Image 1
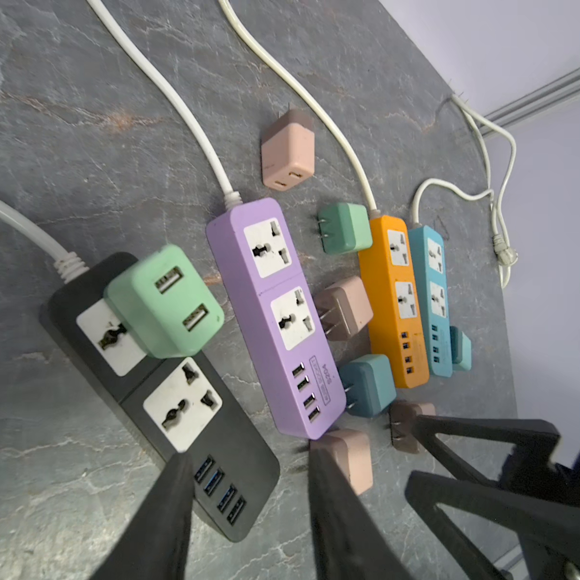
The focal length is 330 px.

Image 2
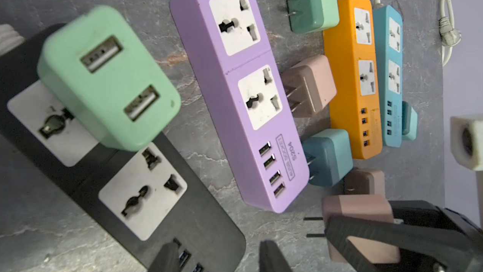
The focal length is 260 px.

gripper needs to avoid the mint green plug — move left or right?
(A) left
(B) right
B
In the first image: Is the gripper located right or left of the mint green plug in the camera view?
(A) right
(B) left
A
